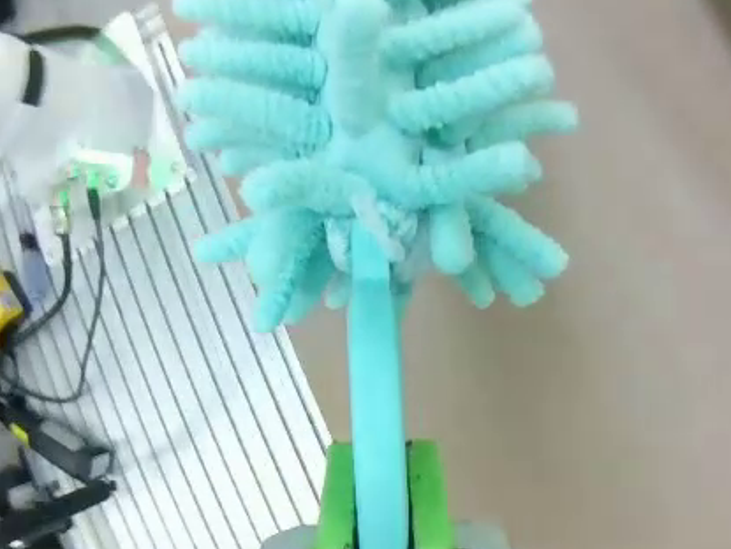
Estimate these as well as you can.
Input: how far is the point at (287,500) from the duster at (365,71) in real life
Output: roughly 62.6 centimeters
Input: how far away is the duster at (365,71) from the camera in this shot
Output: roughly 10.0 centimeters
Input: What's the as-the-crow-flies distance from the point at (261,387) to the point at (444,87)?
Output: roughly 59.3 centimeters
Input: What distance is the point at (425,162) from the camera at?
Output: roughly 10.7 centimeters
